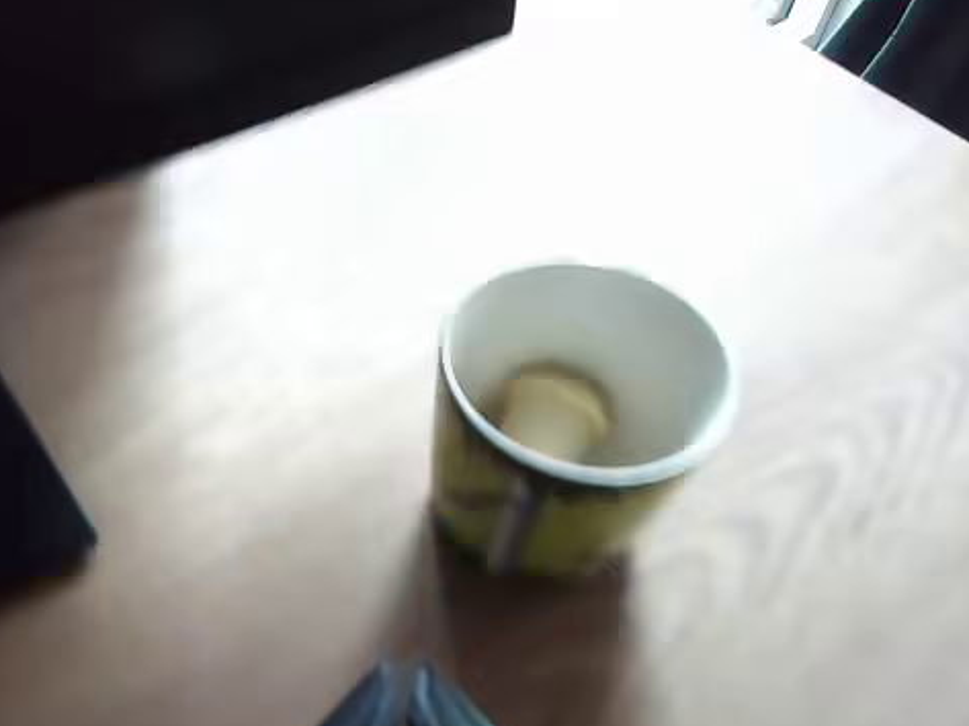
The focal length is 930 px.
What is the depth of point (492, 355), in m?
0.301
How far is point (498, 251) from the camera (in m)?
0.395
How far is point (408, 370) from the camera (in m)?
0.357
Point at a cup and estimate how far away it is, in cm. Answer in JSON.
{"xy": [535, 513], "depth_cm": 25.7}
